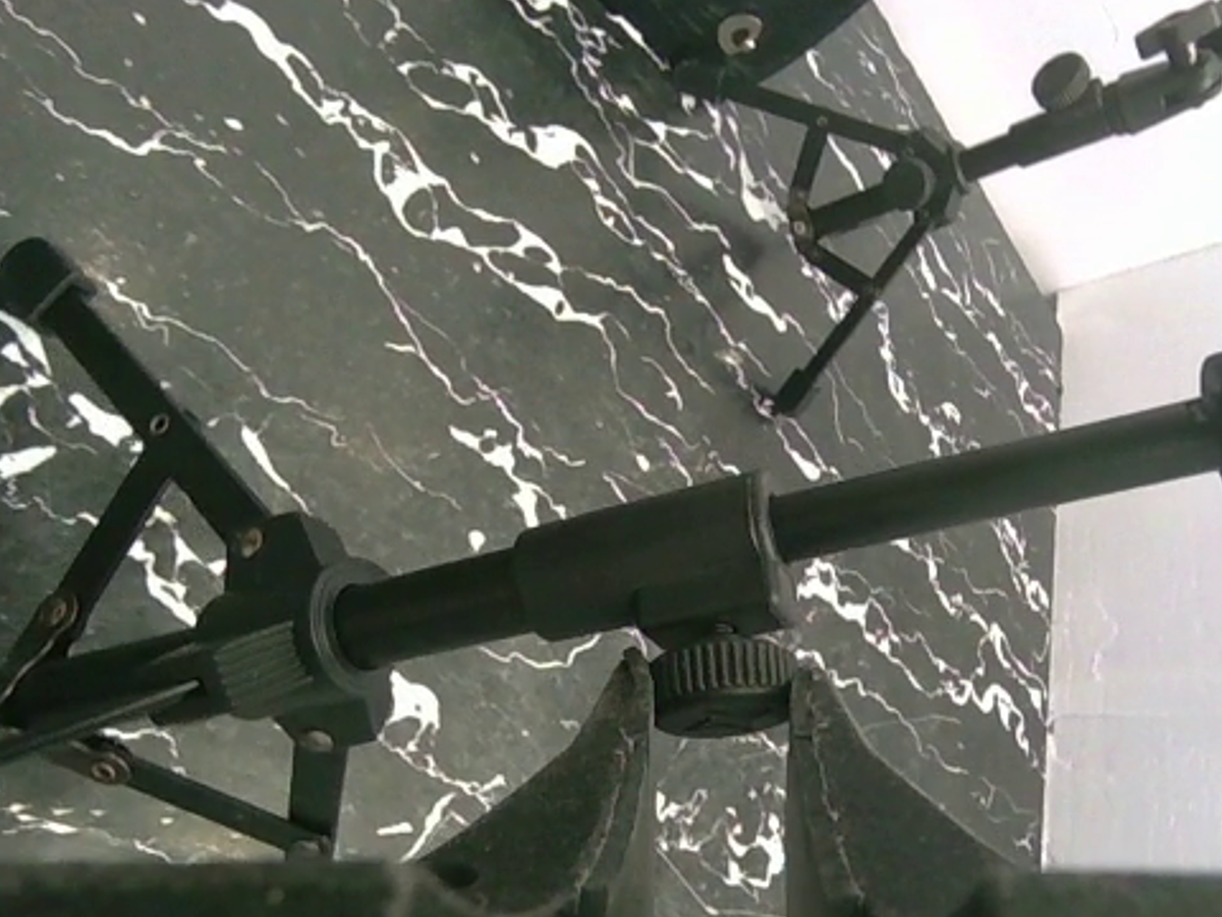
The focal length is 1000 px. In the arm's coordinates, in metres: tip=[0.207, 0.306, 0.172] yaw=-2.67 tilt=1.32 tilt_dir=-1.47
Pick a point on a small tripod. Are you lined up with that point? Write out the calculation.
Small tripod: pixel (1220, 39)
Where the gripper would land if it went straight down: (191, 736)
Gap right in the image ≈ 0.238 m
Gap up in the image ≈ 0.268 m
Image right, in the arm's axes = (cos(yaw), sin(yaw)) = (cos(-2.67), sin(-2.67)) = (-0.891, -0.454)
Image up, in the arm's axes = (-sin(yaw), cos(yaw)) = (0.454, -0.891)
Move = gap right · image right + gap up · image up = 0.238 · (-0.891, -0.454) + 0.268 · (0.454, -0.891) = (-0.090, -0.347) m
Goal = tip + move = (0.207, 0.306) + (-0.090, -0.347) = (0.117, -0.041) m
Length of the move = √((-0.090)² + (-0.347)²) = 0.358 m
Lined up (within 0.02 m)? 0.358 ≥ 0.02, so no
